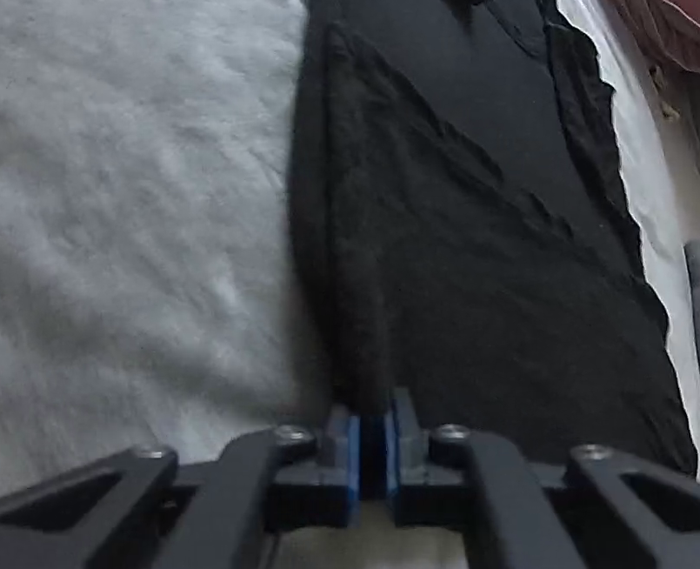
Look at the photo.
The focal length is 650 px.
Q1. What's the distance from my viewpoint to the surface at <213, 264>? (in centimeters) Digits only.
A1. 14.2

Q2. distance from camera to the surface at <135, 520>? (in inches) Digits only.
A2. 3.1

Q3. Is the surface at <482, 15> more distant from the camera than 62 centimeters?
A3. No.

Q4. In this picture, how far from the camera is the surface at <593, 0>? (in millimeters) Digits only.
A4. 775

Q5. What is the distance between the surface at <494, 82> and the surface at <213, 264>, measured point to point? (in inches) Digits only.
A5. 8.9

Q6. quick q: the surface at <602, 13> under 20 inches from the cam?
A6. No.

